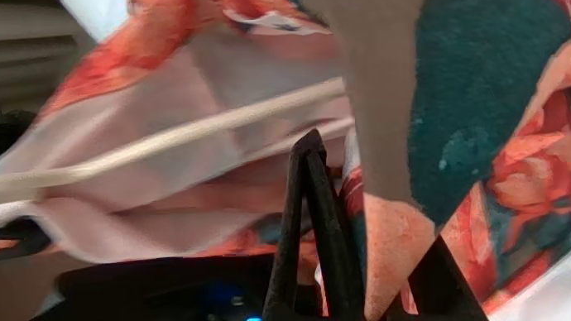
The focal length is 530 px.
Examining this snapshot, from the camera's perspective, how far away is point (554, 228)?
328 millimetres

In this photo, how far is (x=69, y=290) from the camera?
1.224 feet

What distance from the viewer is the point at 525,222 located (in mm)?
333

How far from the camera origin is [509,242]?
1.113 feet

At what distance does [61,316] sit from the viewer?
1.172 ft

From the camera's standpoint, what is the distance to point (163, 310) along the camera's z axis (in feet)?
1.39
